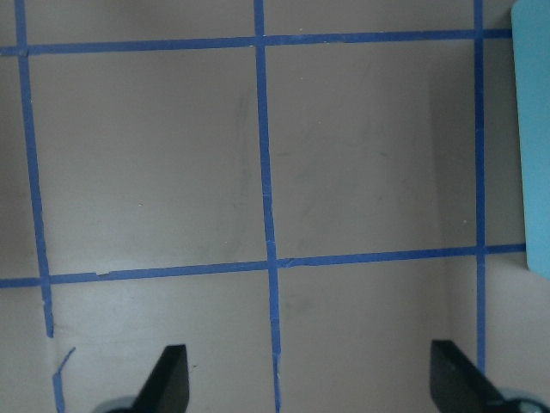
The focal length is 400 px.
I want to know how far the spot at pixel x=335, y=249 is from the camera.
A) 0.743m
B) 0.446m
B)
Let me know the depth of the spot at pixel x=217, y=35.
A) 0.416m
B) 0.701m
A)
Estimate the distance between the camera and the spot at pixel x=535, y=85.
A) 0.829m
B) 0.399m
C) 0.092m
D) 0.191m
B)
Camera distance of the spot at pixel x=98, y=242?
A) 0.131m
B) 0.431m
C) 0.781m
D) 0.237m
B)
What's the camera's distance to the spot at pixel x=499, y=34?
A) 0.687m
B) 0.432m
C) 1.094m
B)
